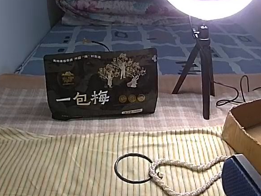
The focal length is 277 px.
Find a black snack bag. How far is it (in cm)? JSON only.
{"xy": [101, 85], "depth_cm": 58.0}
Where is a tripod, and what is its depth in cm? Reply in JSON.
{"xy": [205, 64], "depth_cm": 59.2}
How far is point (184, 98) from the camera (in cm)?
67.2
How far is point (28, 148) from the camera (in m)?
0.50
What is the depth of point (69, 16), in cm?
132.9
